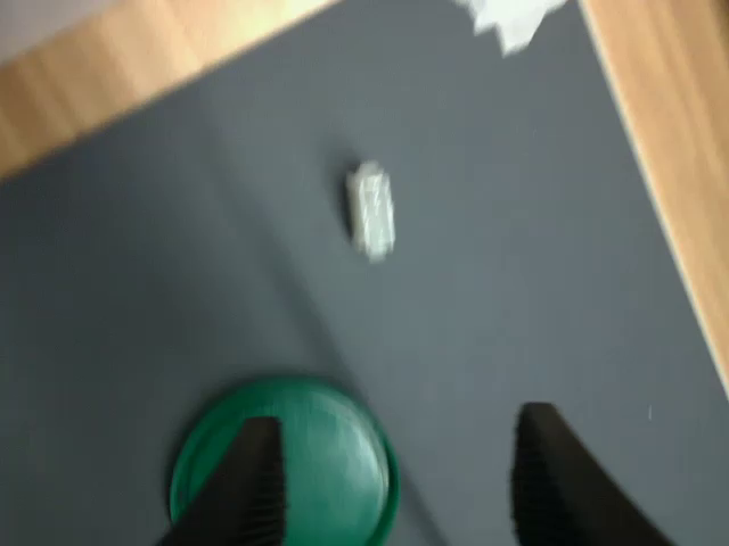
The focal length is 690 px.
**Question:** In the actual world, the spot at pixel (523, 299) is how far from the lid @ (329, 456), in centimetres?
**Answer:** 10.0 cm

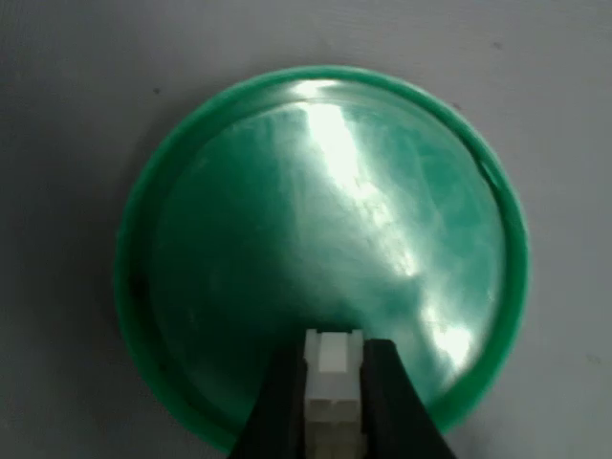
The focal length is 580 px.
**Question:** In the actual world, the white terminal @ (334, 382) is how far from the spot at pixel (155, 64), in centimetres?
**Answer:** 6.9 cm

